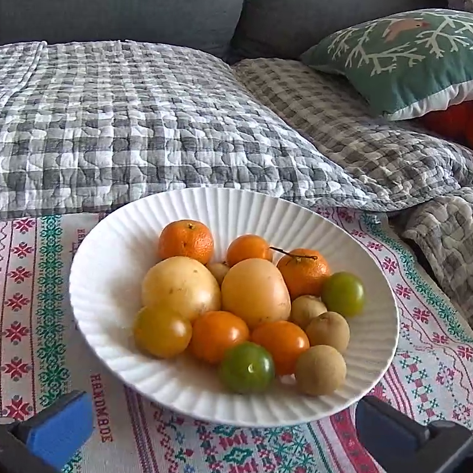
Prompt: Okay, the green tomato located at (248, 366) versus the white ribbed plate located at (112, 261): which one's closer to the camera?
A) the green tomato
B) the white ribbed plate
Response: A

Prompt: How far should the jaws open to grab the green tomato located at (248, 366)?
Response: 0.03 m

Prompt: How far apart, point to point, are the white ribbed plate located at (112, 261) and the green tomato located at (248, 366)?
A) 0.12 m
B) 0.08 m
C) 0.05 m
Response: A

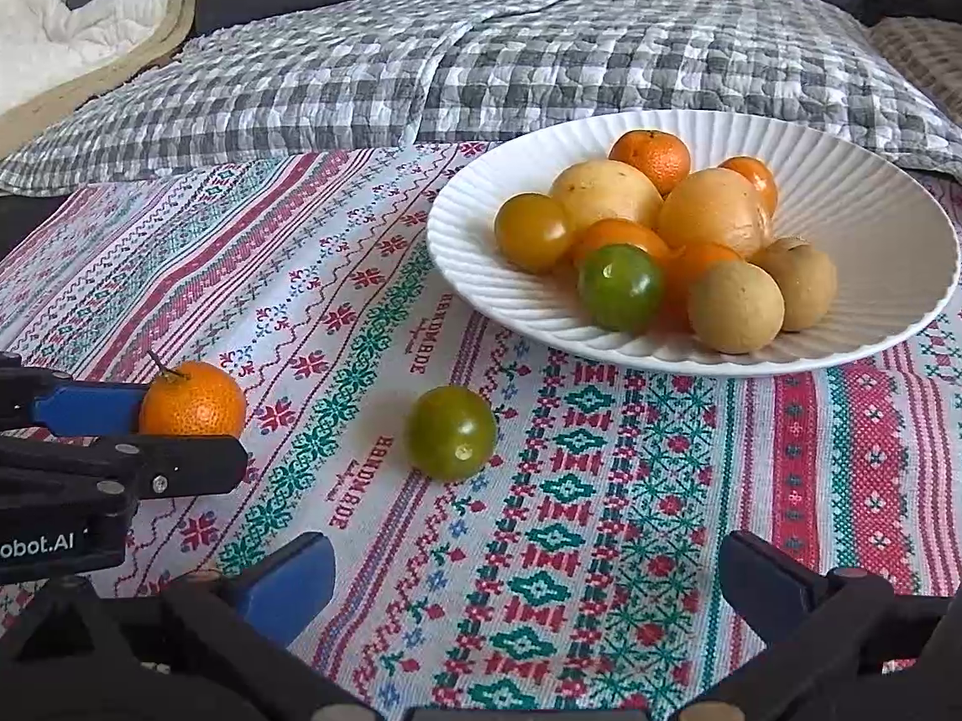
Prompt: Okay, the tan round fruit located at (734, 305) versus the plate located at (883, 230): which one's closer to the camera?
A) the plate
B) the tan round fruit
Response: B

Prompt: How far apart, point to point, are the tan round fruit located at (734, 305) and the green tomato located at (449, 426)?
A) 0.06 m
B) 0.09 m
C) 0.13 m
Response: B

